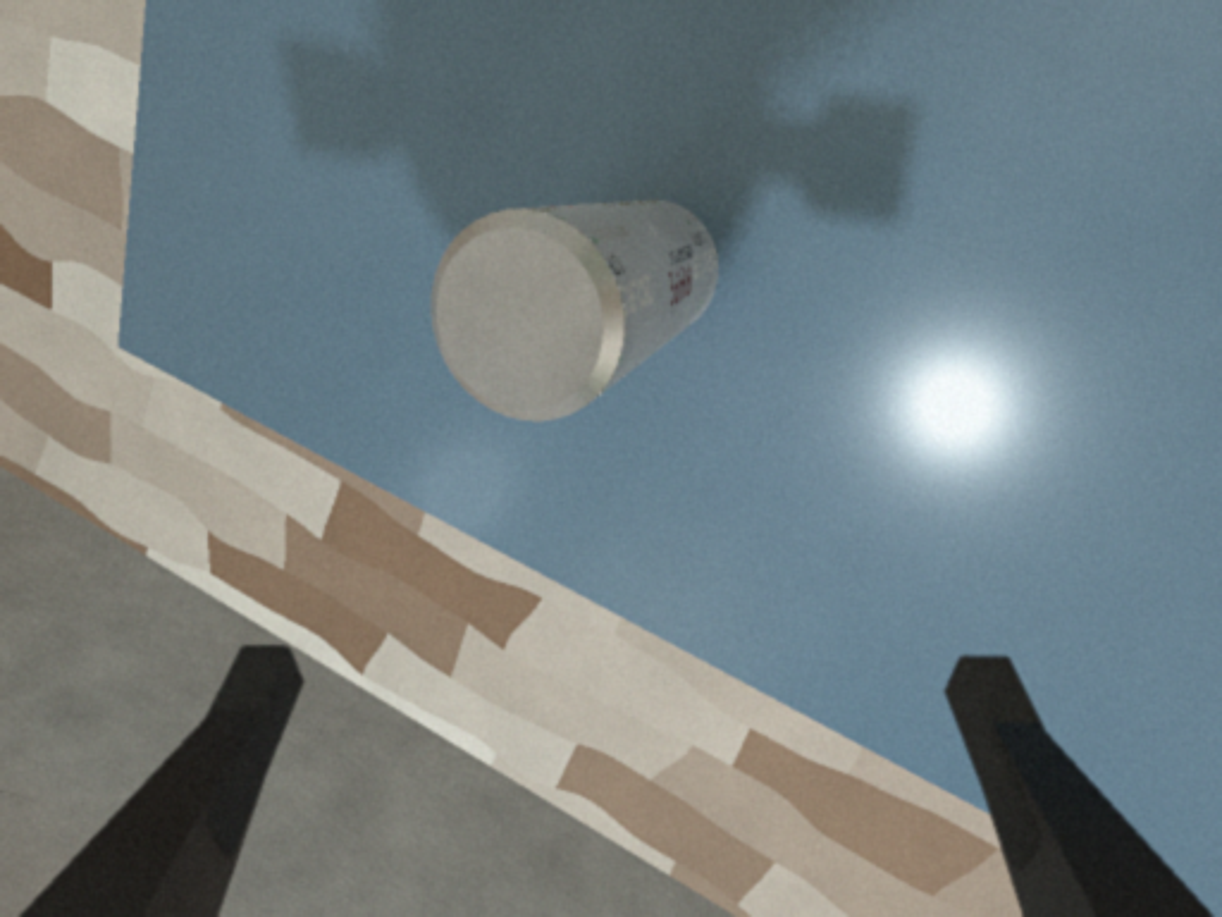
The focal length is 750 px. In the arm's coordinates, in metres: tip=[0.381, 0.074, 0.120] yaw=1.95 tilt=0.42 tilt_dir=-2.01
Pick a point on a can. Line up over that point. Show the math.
Can: at (566, 299)
Where the gripper would land: (773, 372)
Gap right in the picture ≈ -0.037 m
Gap up in the picture ≈ 0.045 m
Picture right, in the arm's axes = (cos(yaw), sin(yaw)) = (cos(1.95), sin(1.95)) = (-0.370, 0.929)
Picture up, in the arm's axes = (-sin(yaw), cos(yaw)) = (-0.929, -0.370)
Move = gap right · picture right + gap up · picture up = -0.037 · (-0.370, 0.929) + 0.045 · (-0.929, -0.370) = (-0.028, -0.051) m
Target = tip + move = (0.381, 0.074) + (-0.028, -0.051) = (0.353, 0.023) m
Length of the move = √((-0.028)² + (-0.051)²) = 0.058 m
Lined up before the move (within 0.02 m)? 0.058 ≥ 0.02, so no
